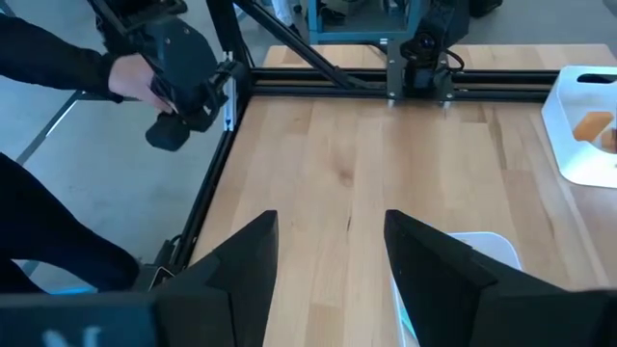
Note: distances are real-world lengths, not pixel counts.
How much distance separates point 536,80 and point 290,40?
19.23 inches

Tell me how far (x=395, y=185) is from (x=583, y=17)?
8.840 feet

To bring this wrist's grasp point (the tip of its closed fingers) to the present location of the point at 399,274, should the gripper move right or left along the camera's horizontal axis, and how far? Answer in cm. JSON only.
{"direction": "right", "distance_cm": 2.0}

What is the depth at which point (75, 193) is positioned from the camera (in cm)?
170.3

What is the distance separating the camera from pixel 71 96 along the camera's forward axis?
2.26 meters

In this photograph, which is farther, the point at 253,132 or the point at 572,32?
the point at 572,32

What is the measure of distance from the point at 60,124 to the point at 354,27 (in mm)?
2108

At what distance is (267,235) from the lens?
3.27 inches

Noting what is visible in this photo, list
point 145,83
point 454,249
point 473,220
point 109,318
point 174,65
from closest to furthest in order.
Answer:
point 109,318 → point 454,249 → point 174,65 → point 145,83 → point 473,220

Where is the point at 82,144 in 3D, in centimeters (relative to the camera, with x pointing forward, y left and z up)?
(194.4, 141.7, 16.9)

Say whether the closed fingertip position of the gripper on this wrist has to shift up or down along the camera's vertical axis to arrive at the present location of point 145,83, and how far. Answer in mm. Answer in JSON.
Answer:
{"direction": "up", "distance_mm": 117}

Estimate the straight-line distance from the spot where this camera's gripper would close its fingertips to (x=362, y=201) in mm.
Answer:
406

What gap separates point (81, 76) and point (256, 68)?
15.59 inches

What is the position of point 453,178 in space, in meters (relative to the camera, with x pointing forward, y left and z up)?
(0.513, -0.243, -0.013)

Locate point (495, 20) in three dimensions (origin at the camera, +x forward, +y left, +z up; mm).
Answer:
(2281, -1395, 1113)

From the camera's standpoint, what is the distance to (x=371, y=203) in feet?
1.65

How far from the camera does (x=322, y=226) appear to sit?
0.49m

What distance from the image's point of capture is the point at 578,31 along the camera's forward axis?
82.47 inches

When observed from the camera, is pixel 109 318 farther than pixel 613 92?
No

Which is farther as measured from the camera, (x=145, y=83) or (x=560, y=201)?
(x=560, y=201)

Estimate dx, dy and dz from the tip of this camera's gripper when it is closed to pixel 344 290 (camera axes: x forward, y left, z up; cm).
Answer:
(31.6, -4.1, -14.6)

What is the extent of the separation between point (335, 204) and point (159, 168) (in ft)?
4.93

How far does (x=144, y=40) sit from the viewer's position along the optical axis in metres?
0.29

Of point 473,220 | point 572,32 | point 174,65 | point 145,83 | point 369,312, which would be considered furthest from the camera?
point 572,32

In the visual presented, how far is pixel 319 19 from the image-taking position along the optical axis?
6.617 feet

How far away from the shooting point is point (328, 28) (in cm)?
209.7

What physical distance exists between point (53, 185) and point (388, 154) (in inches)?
78.76
